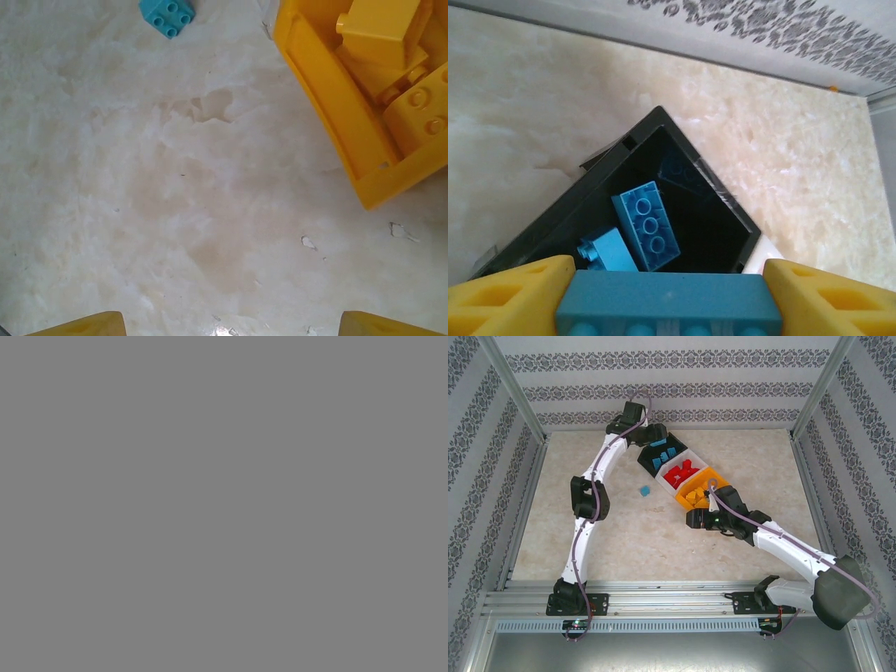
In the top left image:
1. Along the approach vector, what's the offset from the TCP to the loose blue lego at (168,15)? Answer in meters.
The loose blue lego at (168,15): 0.238 m.
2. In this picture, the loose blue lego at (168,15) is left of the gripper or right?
Left, that's it.
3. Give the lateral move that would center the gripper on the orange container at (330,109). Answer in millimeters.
Approximately 52 mm to the right.
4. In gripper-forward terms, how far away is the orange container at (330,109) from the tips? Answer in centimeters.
Roughly 10.5 cm ahead of the tips.
